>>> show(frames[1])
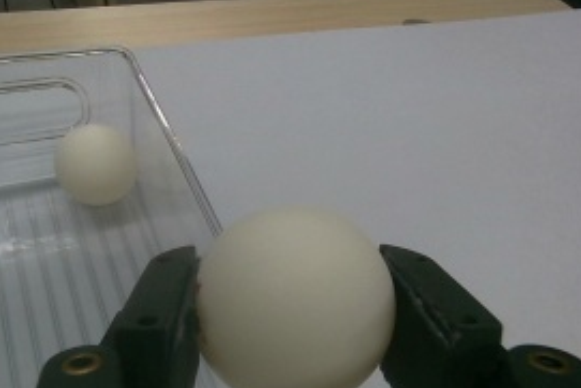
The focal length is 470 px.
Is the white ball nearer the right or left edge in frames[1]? left
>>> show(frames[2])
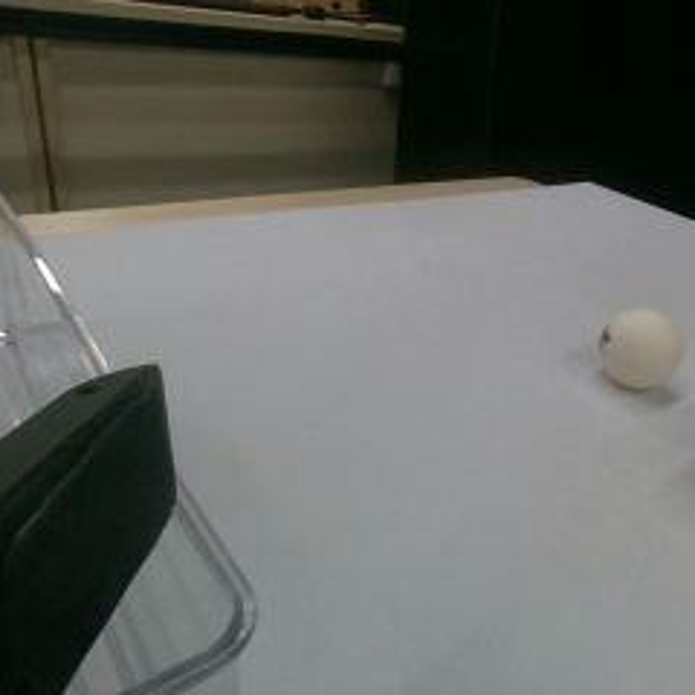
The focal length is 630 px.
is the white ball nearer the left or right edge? right
